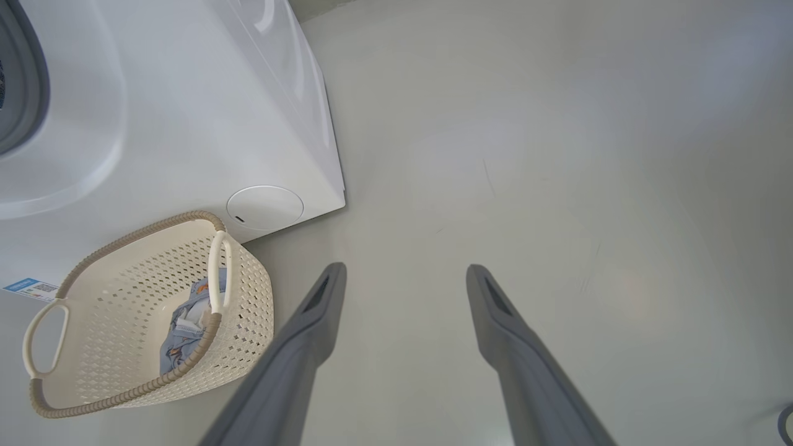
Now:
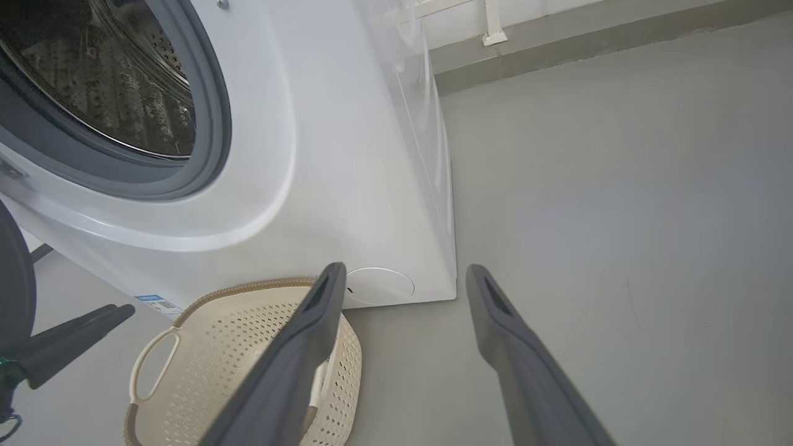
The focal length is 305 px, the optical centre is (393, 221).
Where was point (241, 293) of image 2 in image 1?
[124, 248]
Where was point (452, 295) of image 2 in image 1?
[341, 203]
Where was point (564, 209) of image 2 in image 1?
[429, 111]
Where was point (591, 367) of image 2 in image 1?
[458, 229]
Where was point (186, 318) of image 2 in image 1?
[69, 287]
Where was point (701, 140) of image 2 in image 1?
[535, 32]
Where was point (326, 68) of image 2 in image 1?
out of view
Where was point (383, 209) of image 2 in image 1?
[238, 118]
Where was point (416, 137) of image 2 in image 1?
[251, 38]
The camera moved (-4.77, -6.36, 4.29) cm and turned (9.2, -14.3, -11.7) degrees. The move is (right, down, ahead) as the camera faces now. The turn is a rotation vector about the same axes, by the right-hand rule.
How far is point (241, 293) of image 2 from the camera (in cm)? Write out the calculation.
In image 1: (124, 248)
Lens distortion: small
With the camera's turn undone = (124, 248) rotated by (-9.2, 14.3, 11.7) degrees = (230, 249)
Disparity in y = 249 - 293 = -44 px
Pixels from centre = 249 - 221 = 28 px
Depth = (focal length * move down - pixels from centre * move ahead) / disparity = (305 * (-6.36) - 28 * 4.29) / (-44) = (-1939.8 - 120.12) / (-44) = -2059.92 / (-44) = 46.8 cm
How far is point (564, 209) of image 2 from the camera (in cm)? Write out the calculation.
In image 1: (429, 111)
Lens distortion: small
With the camera's turn undone = (429, 111) rotated by (-9.2, 14.3, 11.7) degrees = (524, 176)
Disparity in x = 524 - 564 = -40 px
Pixels from centre = 524 - 393 = 131 px
Depth = (focal length * move right - pixels from centre * move ahead) / disparity = (305 * (-4.77) - 131 * 4.29) / (-40) = (-1454.85 - 561.99) / (-40) = -2016.84 / (-40) = 50.4 cm
